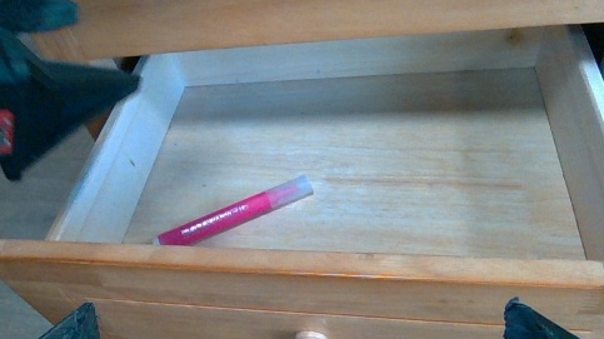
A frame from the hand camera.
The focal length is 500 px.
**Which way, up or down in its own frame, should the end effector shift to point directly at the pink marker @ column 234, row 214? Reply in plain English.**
You'd move down.

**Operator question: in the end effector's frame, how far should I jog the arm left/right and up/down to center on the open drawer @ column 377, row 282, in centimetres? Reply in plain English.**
Move 4.9cm to the right and 7.4cm down.

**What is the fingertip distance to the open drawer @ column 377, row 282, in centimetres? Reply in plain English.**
About 13.7cm straight-line.

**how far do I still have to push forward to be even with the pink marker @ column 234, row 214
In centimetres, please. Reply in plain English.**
Close to 26.0cm.

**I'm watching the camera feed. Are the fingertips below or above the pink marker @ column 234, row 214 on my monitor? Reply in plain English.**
In the image, the fingertips are below the pink marker @ column 234, row 214.

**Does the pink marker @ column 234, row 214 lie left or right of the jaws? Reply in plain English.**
I'd say left.

